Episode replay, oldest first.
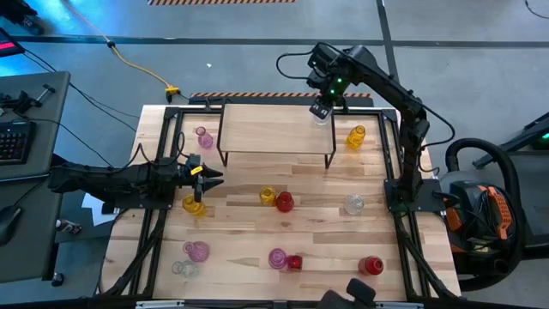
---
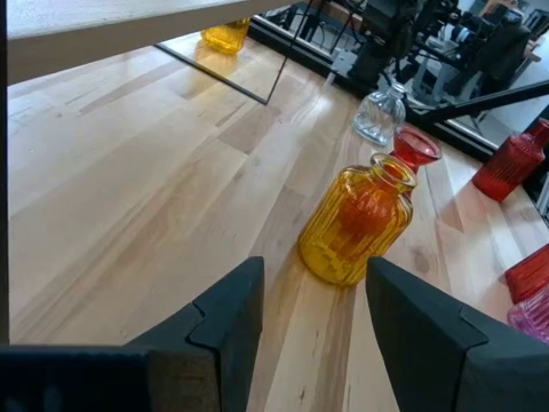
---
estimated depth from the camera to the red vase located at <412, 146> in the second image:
282 mm
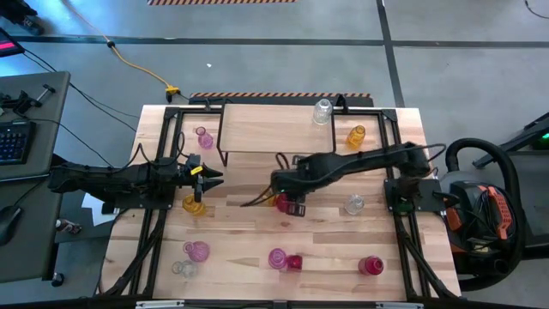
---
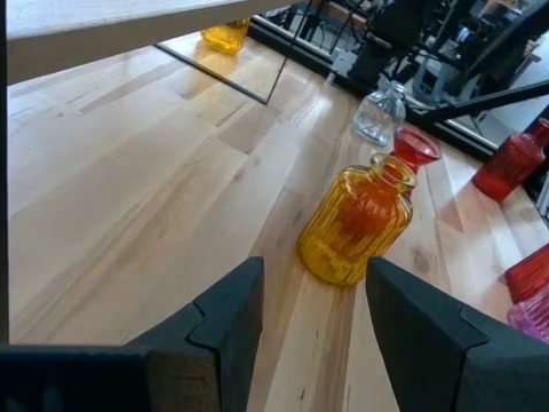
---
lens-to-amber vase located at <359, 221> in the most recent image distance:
248 mm
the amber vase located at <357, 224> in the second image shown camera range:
250 mm
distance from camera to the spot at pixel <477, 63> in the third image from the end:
2339 mm
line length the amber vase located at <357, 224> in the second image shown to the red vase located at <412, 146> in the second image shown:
83 mm
